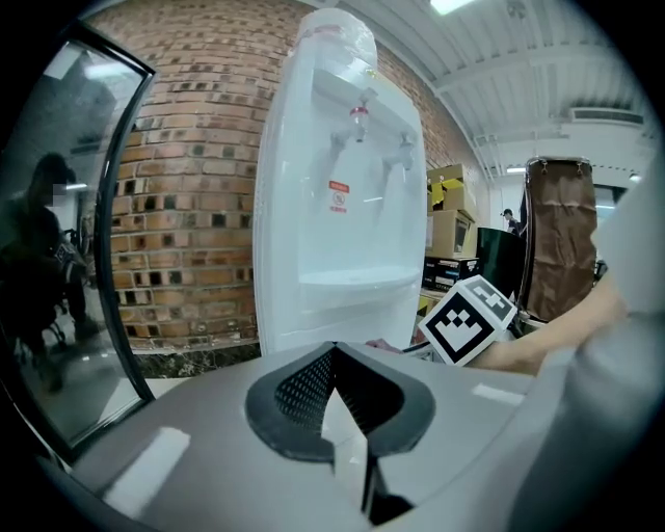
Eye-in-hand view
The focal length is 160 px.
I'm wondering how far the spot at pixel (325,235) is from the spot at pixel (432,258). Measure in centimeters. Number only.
71.5

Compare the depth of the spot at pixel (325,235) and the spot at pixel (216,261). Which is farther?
spot at pixel (216,261)

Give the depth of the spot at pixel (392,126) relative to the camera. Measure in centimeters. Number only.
23.5

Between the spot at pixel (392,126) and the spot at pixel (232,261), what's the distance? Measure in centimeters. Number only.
56.9

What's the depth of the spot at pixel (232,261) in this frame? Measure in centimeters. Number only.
47.3

